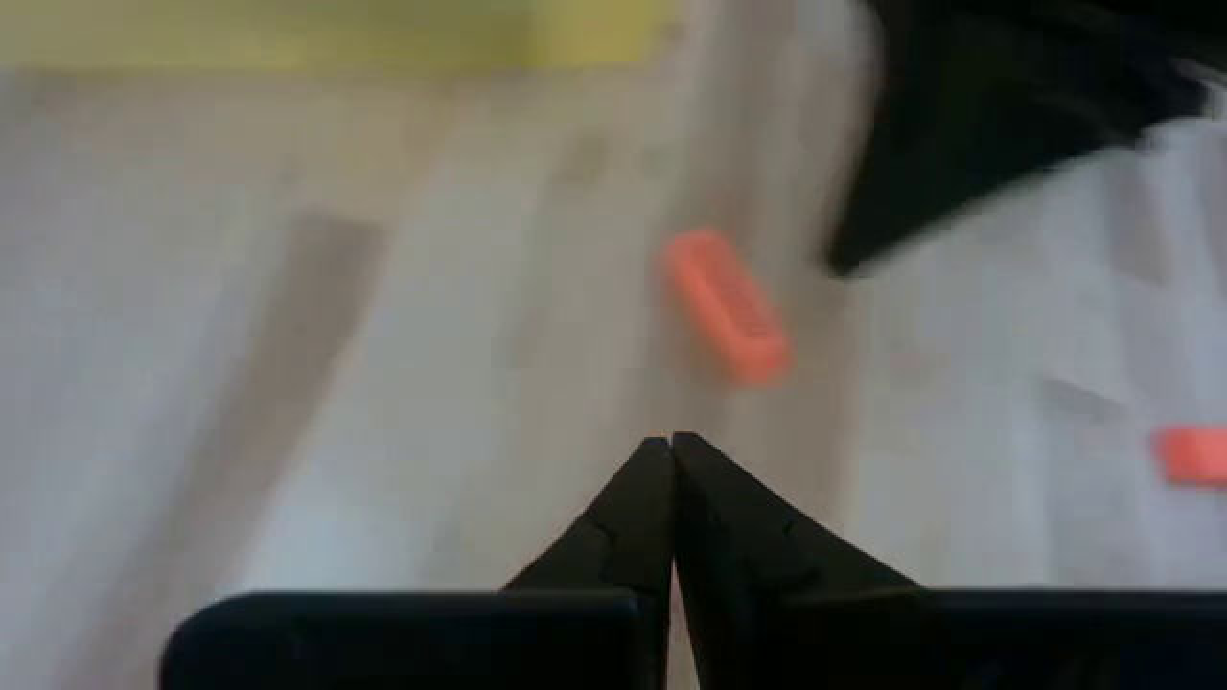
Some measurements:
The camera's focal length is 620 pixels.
**Question:** Can u tell how long the orange stick at (725, 303) is
(A) 4 centimetres
(B) 7 centimetres
(C) 22 centimetres
(D) 12 centimetres
**Answer:** B

**Question:** I'd like the distance from the camera to the translucent yellow tray.
(A) 21 centimetres
(B) 40 centimetres
**Answer:** A

